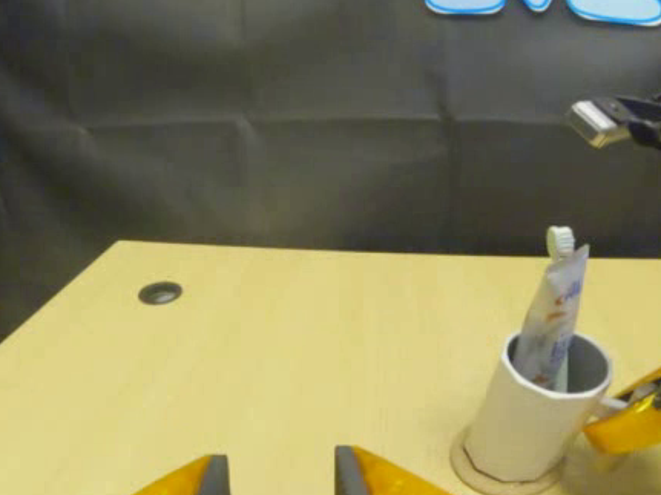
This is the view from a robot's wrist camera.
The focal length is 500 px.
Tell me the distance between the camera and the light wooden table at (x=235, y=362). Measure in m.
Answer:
0.49 meters
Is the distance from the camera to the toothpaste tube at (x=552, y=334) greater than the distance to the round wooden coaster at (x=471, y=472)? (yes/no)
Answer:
no
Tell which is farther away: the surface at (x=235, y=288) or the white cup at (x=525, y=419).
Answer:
the surface at (x=235, y=288)
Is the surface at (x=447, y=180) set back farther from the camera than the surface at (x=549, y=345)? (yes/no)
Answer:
yes
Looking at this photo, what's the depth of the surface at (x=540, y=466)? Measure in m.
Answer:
0.32 meters
